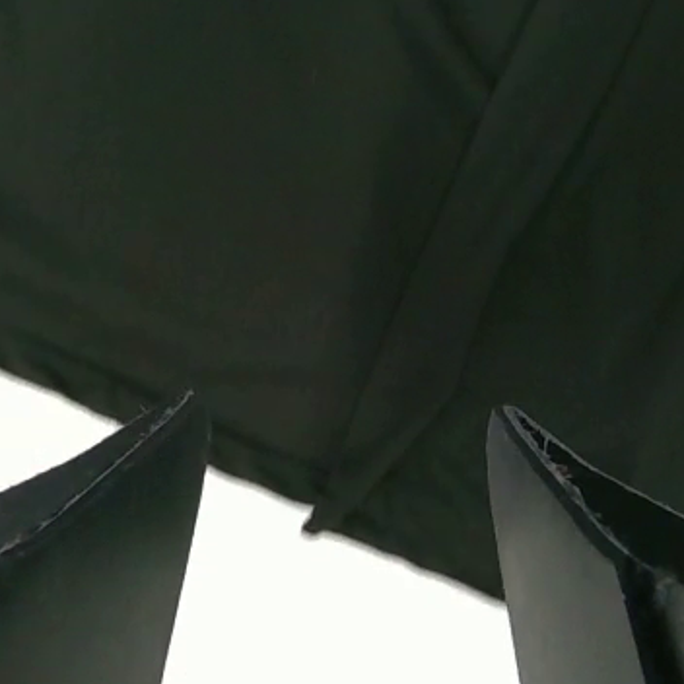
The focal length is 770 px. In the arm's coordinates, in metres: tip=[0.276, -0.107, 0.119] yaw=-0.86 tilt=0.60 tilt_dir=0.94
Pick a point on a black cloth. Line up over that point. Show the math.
Black cloth: pixel (376, 150)
Spot straight below the gripper: (410, 292)
Error right in the picture ≈ -0.012 m
Error up in the picture ≈ 0.044 m
Picture right, in the arm's axes = (cos(yaw), sin(yaw)) = (cos(-0.86), sin(-0.86)) = (0.652, -0.758)
Picture up, in the arm's axes = (-sin(yaw), cos(yaw)) = (0.758, 0.652)
Move = error right × picture right + error up × picture up = -0.012 × (0.652, -0.758) + 0.044 × (0.758, 0.652) = (0.026, 0.038) m
New position = tip + move = (0.276, -0.107) + (0.026, 0.038) = (0.302, -0.069) m
Distance to move = √(0.026² + 0.038²) = 0.046 m
Lined up already (within 0.02 m)? 0.046 ≥ 0.02, so no
